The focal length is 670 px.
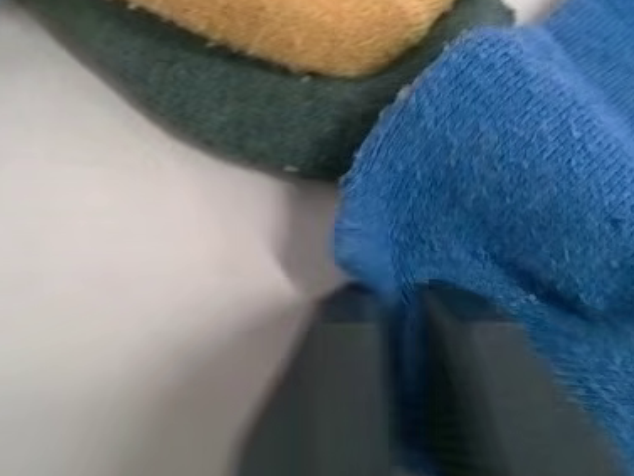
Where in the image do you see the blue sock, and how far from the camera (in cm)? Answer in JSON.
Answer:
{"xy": [587, 236], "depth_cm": 9.5}

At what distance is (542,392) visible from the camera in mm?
69

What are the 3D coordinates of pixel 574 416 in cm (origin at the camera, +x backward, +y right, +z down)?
(-6.7, 2.6, 1.8)

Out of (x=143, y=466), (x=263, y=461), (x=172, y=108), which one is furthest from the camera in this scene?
(x=172, y=108)

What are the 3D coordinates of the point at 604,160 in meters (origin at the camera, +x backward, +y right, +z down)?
(-0.095, 0.042, -0.011)

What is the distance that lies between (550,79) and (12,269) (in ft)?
0.271

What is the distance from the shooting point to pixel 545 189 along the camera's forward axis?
3.78 inches

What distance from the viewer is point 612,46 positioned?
0.472 ft

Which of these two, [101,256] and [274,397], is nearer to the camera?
[274,397]

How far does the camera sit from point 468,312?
0.085 metres

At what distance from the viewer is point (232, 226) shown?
0.103 metres

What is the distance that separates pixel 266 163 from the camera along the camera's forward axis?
0.108 m

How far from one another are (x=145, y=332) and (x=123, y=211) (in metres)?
0.019

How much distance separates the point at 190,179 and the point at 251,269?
0.69 inches

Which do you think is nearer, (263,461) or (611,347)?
(263,461)

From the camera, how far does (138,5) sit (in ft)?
0.347

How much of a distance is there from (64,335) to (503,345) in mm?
57

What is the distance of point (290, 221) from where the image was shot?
105 mm
